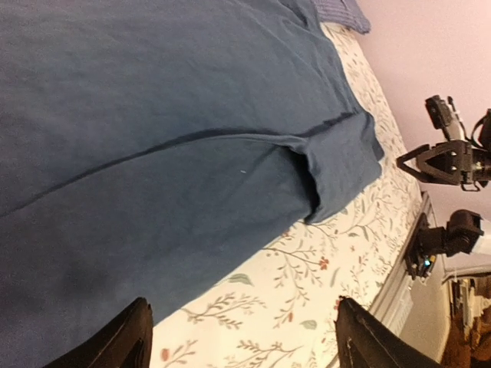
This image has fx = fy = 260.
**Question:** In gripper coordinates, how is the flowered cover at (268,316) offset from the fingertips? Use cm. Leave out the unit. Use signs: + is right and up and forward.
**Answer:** [2.3, -12.5, 8.5]

